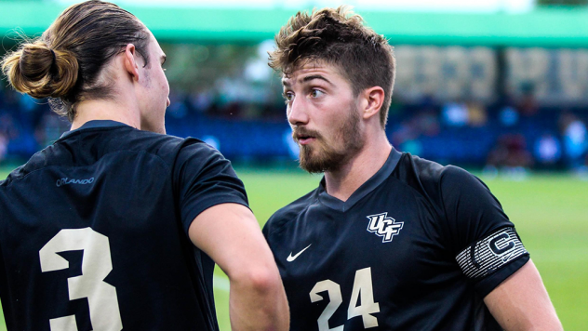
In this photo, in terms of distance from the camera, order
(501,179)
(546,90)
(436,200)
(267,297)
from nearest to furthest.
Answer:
(267,297) → (436,200) → (501,179) → (546,90)

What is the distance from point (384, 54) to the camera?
3.08 meters

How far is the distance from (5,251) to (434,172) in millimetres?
1610

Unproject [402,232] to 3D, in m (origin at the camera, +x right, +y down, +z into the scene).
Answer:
(0.43, 0.27, 2.70)

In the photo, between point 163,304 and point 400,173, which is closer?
point 163,304

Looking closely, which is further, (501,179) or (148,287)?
(501,179)

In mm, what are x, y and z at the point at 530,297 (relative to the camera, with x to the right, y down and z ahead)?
(845, 473, 2451)

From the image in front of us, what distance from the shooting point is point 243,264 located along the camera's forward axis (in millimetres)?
1975

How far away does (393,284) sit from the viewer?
104 inches

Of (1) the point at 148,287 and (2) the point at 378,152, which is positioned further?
(2) the point at 378,152

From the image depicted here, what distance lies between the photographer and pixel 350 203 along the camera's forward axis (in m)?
2.92

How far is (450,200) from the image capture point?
2.59 metres

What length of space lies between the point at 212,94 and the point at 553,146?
1435 centimetres

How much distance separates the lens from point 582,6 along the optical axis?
56031mm

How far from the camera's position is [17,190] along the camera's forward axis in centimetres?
228

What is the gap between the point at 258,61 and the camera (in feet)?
149

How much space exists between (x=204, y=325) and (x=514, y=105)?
29593 millimetres

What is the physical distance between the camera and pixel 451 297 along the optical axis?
264cm

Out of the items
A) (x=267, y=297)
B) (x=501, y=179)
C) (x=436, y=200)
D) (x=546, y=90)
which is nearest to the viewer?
(x=267, y=297)

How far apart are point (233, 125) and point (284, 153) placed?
2379 mm

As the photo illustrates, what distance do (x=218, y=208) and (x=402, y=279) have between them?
946 millimetres

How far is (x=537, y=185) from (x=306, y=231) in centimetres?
2028

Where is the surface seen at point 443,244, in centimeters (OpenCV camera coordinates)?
(57, 30, 263)
